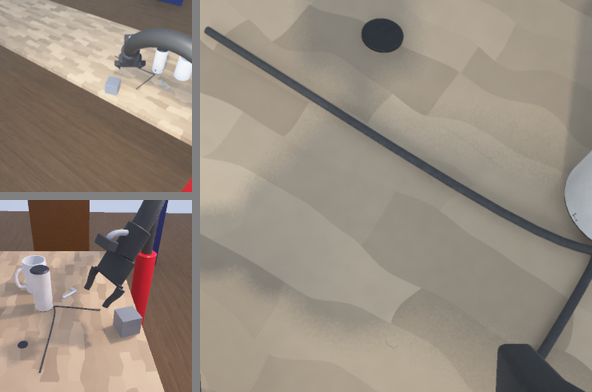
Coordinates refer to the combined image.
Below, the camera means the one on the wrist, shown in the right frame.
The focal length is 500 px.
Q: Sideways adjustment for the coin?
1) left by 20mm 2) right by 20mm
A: 2
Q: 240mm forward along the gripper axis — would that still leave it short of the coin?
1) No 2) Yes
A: 1
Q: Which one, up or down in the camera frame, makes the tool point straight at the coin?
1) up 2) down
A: 1
